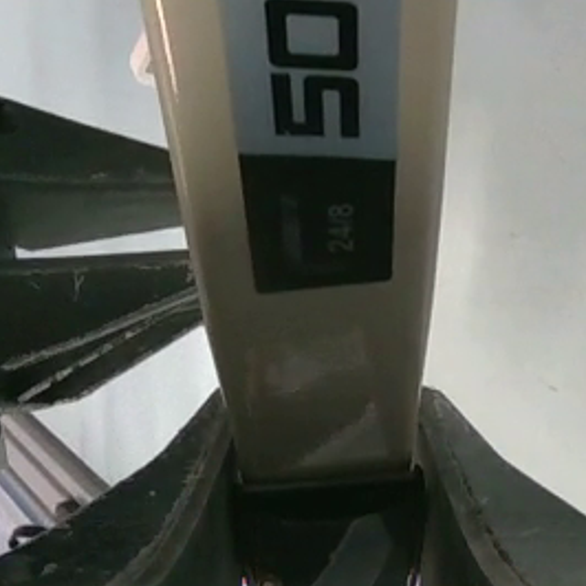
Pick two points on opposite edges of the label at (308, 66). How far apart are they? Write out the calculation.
Real size: about 1.5 cm
Edge pixels: (230, 72), (397, 61)
Apparent size = sqrt((397 - 230)^2 + (72 - 61)^2) = 167 px
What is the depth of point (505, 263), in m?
0.250
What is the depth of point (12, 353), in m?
0.146
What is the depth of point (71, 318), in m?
0.156
